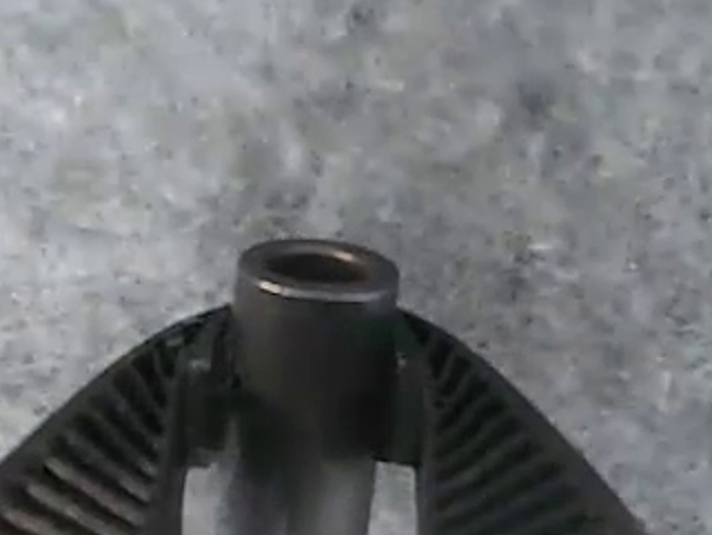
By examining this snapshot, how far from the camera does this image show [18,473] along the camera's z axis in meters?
0.096

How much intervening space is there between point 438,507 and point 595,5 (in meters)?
0.065

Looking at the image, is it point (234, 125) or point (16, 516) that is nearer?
point (16, 516)

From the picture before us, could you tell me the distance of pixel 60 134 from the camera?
5.02 inches

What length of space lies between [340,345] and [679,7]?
60 millimetres

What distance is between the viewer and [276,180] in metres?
0.130

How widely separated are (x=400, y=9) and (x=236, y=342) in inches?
1.80

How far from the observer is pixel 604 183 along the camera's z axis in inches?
5.14

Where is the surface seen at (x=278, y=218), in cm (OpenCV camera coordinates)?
(-1.0, -0.6, 13.1)

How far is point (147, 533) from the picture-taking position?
9.3cm

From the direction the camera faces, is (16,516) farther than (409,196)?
No

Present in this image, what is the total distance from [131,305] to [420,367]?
0.137 feet

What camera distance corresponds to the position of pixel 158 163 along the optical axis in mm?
129

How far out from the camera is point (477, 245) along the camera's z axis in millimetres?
133

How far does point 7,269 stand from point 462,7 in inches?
2.68

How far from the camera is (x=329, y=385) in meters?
0.112

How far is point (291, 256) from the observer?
0.118 meters

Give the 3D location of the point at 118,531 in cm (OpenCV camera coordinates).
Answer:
(-2.1, 2.4, 9.3)

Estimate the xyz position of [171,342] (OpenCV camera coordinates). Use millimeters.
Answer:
(-21, 9, 118)

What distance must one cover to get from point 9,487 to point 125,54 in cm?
5.6

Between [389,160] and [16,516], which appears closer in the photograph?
[16,516]
